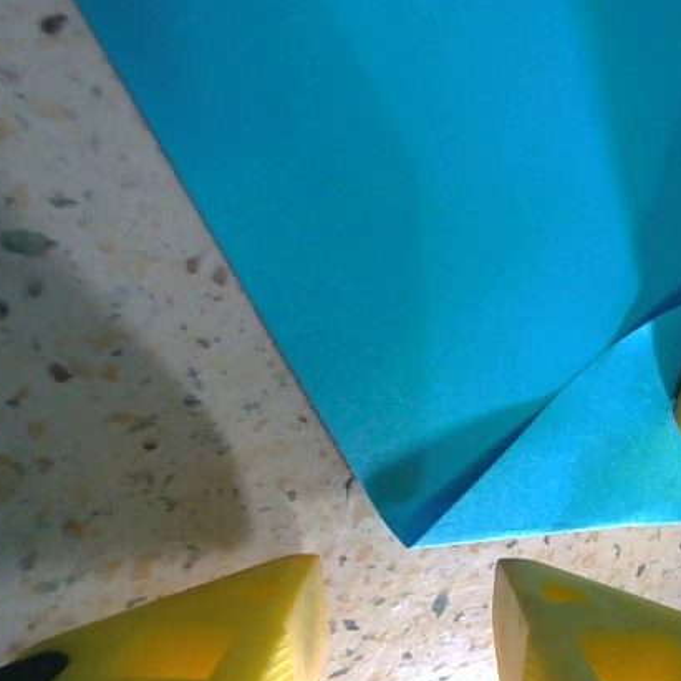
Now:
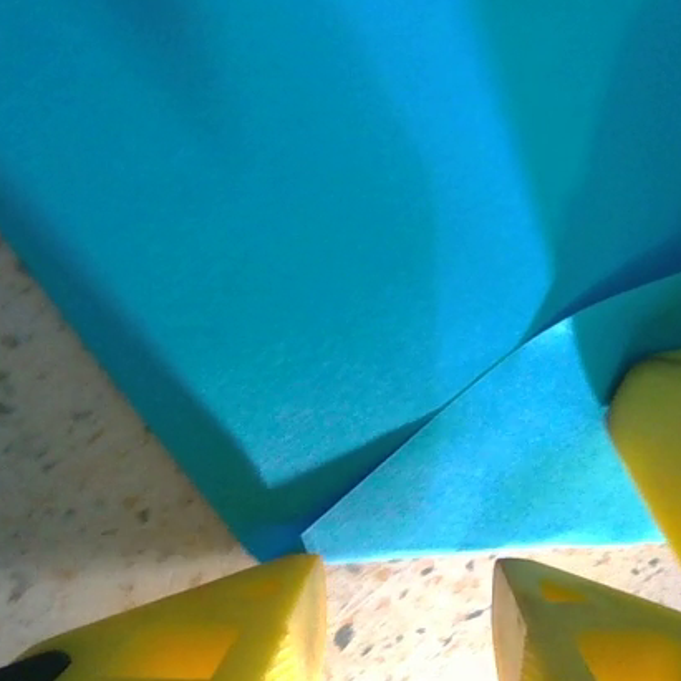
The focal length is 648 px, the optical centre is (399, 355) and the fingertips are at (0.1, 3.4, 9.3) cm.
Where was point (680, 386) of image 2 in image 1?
out of view
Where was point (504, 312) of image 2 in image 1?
[595, 317]
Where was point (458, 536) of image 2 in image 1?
[553, 516]
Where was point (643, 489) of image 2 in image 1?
out of view
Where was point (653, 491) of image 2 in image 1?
out of view
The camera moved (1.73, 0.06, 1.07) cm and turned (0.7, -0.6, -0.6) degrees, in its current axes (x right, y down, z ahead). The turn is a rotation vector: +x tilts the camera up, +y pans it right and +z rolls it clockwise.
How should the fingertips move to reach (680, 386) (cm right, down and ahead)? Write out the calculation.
Match in image 1: out of view, so can't triangulate
Depth by eye ≈ 10.4 cm
Right of the camera = (x - centre x) * depth / focal length = (680 - 399) * 10.4 / 648 = 4.5 cm
Down from the camera = (y - centre y) * depth / focal length = (386 - 355) * 10.4 / 648 = 0.5 cm
Offset = (right, down, depth) - fingertips = (4.5, 0.5, 10.4) - (0.1, 3.4, 9.3) = (4.4, -2.9, 1.1) cm
Would the fingertips close on that exact spot? no
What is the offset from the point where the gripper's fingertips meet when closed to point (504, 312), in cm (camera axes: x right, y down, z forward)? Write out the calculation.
Match in image 1: (595, 317)
Lens distortion: small
Corrected for the turn = (595, 317) rotated by (-0.7, 0.6, 0.6) degrees = (603, 327)
Shift in x = 603 - 504 = 99 px
Pixels from centre = 603 - 399 = 204 px
Depth = (focal length * move right - pixels from centre * move ahead) / shift = (648 * 1.73 - 204 * 1.07) / 99 = (1121.04 - 218.28) / 99 = 902.76 / 99 = 9.1 cm
Right of the camera = (x - centre x) * depth / focal length = (504 - 399) * 9.1 / 648 = 1.5 cm
Down from the camera = (y - centre y) * depth / focal length = (312 - 355) * 9.1 / 648 = -0.6 cm
Offset = (right, down, depth) - fingertips = (1.5, -0.6, 9.1) - (0.1, 3.4, 9.3) = (1.4, -4.0, -0.2) cm
Would the fingertips close on that exact spot? no
